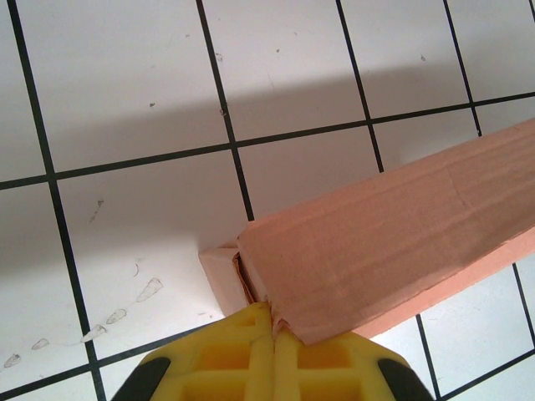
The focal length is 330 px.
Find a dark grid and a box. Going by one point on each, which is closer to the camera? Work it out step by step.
Dark grid: at (51, 177), depth ≈ 17.2 cm
Box: at (357, 258), depth ≈ 9.3 cm
Depths: 9.3 < 17.2
Closer: box
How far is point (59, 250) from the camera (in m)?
0.170
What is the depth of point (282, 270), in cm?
9.1
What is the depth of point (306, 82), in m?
0.221
